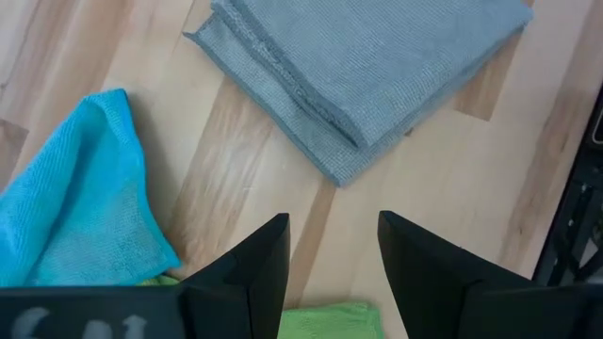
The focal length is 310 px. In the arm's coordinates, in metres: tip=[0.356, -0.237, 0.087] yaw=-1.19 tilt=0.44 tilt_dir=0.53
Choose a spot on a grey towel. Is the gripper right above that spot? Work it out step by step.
Grey towel: pixel (377, 66)
Where the gripper would land: (330, 214)
Error right in the image ≈ 0.030 m
Error up in the image ≈ 0.092 m
Image right, in the arm's axes = (cos(yaw), sin(yaw)) = (cos(-1.19), sin(-1.19)) = (0.372, -0.928)
Image up, in the arm's axes = (-sin(yaw), cos(yaw)) = (0.928, 0.372)
Move = error right * image right + error up * image up = 0.030 * (0.372, -0.928) + 0.092 * (0.928, 0.372) = (0.097, 0.006) m
Target = tip + move = (0.356, -0.237) + (0.097, 0.006) = (0.453, -0.231) m
Distance to move = sqrt(0.097^2 + 0.006^2) = 0.097 m
Lined up (within 0.02 m)? 0.097 >= 0.02, so no
